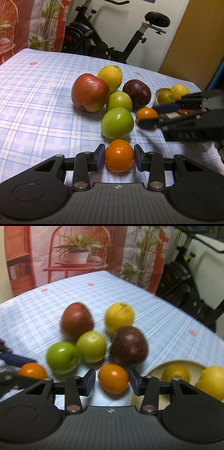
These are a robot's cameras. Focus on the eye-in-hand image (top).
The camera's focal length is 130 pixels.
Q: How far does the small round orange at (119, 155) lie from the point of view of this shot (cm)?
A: About 12.1 centimeters from the camera.
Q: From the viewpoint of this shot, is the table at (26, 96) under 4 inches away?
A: no
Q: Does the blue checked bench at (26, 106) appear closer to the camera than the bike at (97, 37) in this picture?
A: yes
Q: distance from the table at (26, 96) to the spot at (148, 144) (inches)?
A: Around 9.2 inches, point to point.
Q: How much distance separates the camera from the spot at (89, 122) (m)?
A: It's about 0.194 meters away.
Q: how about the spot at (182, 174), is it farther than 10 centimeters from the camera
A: no
